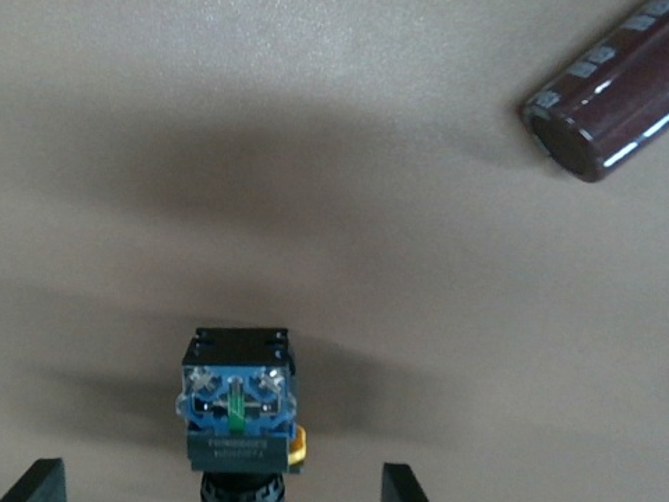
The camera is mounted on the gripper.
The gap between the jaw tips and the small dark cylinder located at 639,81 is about 0.154 m.
